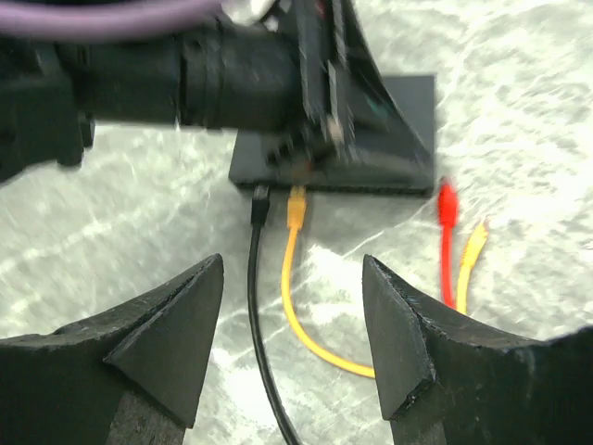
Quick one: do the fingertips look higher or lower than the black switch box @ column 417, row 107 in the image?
lower
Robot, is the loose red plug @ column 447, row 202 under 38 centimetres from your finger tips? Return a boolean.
true
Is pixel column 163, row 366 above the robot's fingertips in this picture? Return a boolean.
false
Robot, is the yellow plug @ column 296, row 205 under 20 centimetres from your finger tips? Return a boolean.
true
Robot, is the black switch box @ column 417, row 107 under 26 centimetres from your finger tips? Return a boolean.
true
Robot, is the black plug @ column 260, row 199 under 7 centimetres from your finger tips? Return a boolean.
false
